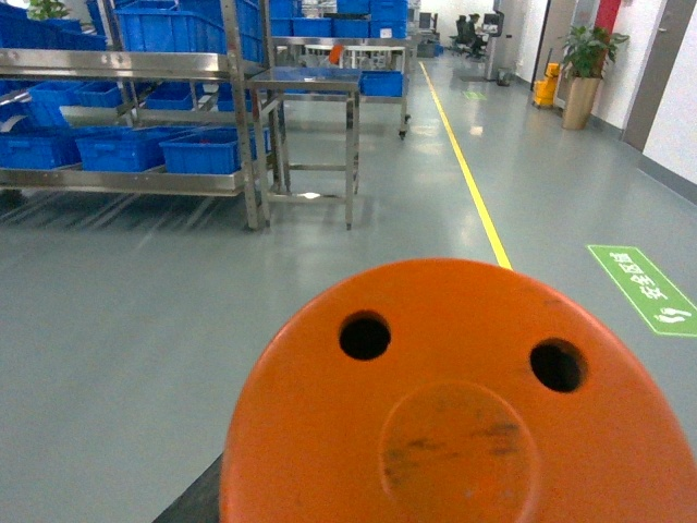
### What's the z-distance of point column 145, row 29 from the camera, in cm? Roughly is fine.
186 cm.

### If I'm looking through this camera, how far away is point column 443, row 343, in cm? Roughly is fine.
8 cm.

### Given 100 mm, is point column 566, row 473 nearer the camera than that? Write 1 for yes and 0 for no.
1

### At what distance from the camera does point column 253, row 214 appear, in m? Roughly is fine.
2.41 m.

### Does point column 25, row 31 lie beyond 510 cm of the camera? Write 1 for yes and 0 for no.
0

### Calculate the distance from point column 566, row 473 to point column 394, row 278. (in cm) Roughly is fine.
4 cm.

